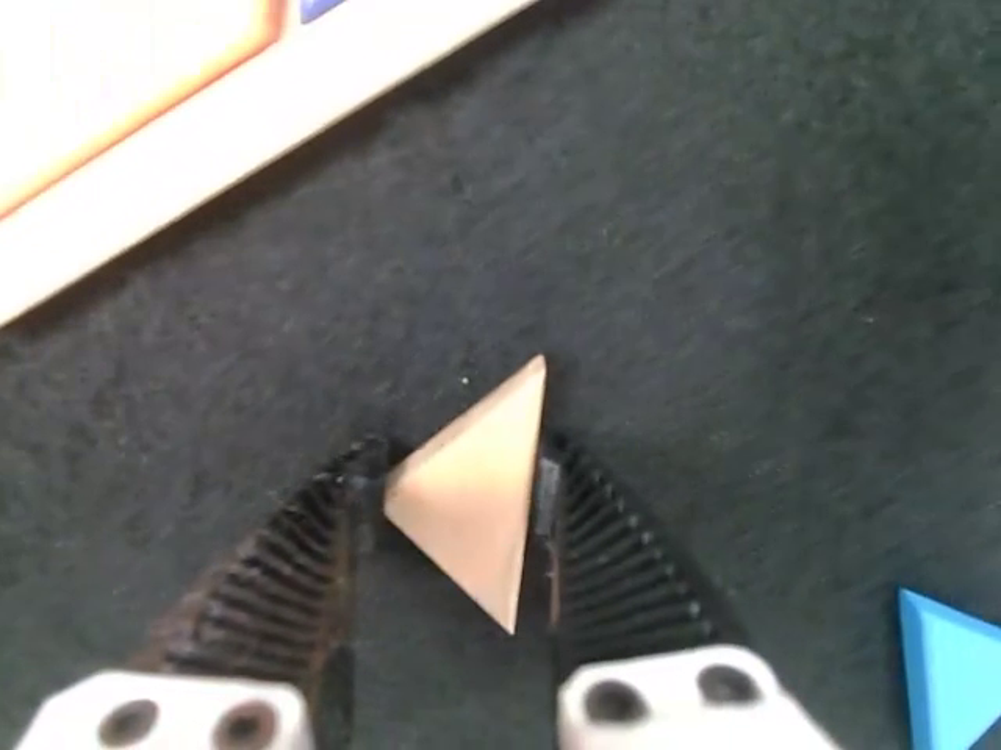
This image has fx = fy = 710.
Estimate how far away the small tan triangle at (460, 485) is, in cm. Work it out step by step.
True span ~ 2.4 cm
Edge pixels: (388, 476), (530, 495)
Span in the image = sqrt((530 - 388)**2 + (495 - 476)**2) = 143 px
Depth = focal length * true span / span in the image = 710 * 2.4 / 143 = 11.9 cm
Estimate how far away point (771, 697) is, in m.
0.07
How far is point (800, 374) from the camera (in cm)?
12.3
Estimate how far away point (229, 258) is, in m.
0.11
